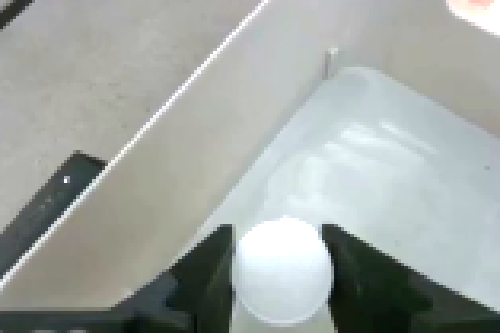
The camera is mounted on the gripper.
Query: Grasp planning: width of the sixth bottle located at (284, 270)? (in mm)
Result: Roughly 25mm.
